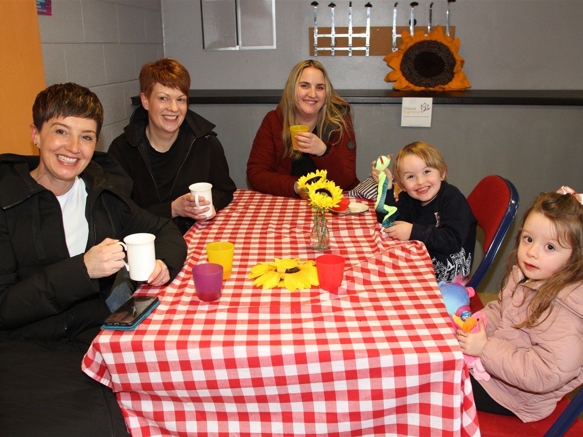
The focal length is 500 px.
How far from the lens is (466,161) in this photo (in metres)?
3.24

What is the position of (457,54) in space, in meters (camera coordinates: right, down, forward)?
(1.16, -1.14, 3.46)

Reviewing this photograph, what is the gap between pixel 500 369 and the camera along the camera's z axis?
4.37ft

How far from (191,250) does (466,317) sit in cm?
94

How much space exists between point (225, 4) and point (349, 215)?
232cm

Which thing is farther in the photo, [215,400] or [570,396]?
[570,396]

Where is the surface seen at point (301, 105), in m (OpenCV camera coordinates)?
(0.06, -0.61, 2.65)

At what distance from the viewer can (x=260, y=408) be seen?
1.20 meters

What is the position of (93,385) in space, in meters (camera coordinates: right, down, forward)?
(-0.53, 0.45, 1.32)

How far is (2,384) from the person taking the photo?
1283 mm

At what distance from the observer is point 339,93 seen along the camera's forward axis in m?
3.45

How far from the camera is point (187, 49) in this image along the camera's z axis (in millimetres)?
3776

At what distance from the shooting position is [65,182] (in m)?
1.61

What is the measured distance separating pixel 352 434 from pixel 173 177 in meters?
1.52

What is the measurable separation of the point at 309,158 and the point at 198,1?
177 centimetres

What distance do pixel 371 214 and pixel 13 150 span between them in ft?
4.95

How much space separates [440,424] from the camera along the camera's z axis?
1.16 m

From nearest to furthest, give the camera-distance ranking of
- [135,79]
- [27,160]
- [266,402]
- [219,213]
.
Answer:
1. [266,402]
2. [27,160]
3. [219,213]
4. [135,79]

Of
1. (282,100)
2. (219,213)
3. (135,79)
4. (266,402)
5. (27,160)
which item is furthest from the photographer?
(135,79)

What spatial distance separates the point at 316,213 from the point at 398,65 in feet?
7.09

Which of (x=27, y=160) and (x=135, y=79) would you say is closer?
(x=27, y=160)

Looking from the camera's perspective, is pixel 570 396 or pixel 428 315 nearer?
pixel 428 315

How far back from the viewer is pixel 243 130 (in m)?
3.38
